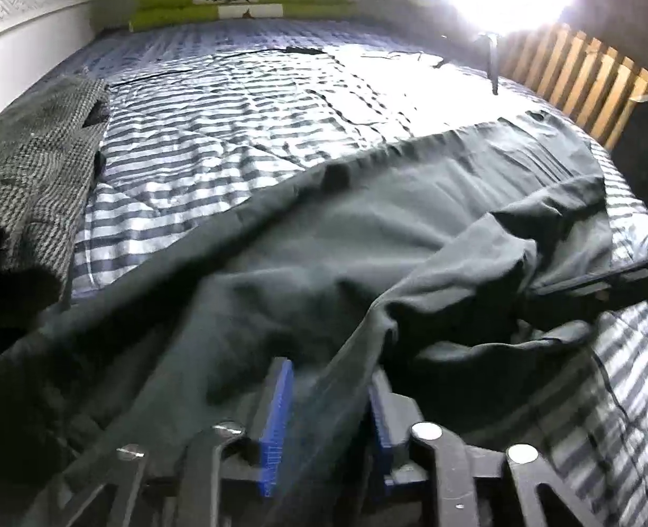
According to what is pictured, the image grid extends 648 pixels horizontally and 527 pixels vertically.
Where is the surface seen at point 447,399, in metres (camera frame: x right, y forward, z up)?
(0.054, 0.124, -0.058)

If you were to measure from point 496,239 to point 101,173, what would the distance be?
0.293 m

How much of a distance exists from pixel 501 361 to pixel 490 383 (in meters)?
0.012

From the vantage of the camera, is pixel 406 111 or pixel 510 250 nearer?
pixel 510 250

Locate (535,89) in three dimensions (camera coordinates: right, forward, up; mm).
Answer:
(643, 731, 542)

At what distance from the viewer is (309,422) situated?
0.096 metres

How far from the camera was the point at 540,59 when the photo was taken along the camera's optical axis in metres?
0.663

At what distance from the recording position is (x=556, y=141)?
374 millimetres

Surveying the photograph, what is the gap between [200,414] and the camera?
10.9cm

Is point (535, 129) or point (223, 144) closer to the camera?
point (223, 144)

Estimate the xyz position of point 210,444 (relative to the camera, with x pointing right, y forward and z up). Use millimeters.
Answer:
(-27, 65, -43)

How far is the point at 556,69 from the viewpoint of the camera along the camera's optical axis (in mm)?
630

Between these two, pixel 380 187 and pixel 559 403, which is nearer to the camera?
pixel 559 403

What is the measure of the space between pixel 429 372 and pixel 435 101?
14.73 inches

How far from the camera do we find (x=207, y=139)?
25.7 centimetres

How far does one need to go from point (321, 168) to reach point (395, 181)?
0.057 m

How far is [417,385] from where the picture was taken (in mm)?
125

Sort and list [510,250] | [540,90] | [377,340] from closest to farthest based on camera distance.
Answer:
[377,340]
[510,250]
[540,90]

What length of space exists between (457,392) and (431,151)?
0.212 m

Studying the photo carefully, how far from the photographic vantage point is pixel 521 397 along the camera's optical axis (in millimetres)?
128

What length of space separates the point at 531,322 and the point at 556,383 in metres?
0.038

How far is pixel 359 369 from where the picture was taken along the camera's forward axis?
10.0 cm

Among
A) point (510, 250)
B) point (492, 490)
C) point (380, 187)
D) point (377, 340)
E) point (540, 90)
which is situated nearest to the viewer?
point (492, 490)
